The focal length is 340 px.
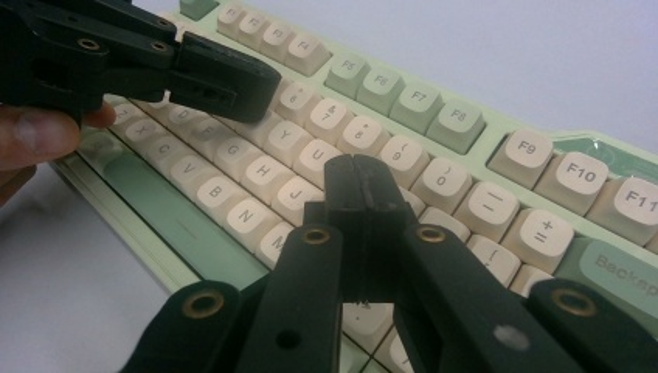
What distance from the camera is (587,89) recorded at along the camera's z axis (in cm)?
18.8

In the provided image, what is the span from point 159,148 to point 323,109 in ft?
0.25

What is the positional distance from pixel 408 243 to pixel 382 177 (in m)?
0.03

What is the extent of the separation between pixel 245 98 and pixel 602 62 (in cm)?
20.8

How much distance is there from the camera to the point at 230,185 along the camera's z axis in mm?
140

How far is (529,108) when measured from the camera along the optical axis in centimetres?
18.5

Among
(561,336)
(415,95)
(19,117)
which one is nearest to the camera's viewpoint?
(561,336)

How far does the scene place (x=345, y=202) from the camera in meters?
0.09

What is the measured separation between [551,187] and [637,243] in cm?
3.0

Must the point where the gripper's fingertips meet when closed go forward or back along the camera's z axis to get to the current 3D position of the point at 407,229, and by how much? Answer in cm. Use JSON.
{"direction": "back", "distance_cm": 3.6}

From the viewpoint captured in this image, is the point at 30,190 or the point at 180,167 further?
the point at 30,190

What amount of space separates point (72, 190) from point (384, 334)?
0.18 metres

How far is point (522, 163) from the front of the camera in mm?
123

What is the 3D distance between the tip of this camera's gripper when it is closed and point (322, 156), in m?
0.04

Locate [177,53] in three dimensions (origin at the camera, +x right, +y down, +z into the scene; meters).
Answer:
(-0.055, -0.049, 0.123)

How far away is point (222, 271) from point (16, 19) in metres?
0.10

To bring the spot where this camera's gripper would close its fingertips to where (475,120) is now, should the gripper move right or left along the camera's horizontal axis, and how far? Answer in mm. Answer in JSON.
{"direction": "right", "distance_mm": 50}

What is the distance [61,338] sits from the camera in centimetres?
14.3

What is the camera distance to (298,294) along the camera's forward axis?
0.188 feet

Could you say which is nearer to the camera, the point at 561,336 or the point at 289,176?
the point at 561,336

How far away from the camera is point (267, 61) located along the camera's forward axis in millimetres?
180

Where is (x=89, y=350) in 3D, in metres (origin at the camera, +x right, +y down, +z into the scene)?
(-0.099, 0.068, 0.139)

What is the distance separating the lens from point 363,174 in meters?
0.10

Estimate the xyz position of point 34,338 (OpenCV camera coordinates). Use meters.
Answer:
(-0.126, 0.065, 0.144)

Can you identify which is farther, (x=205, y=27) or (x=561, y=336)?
(x=205, y=27)

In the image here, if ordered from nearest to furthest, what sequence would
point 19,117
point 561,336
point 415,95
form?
1. point 561,336
2. point 19,117
3. point 415,95

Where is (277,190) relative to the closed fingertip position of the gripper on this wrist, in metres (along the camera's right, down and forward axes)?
(-0.030, -0.005, 0.025)
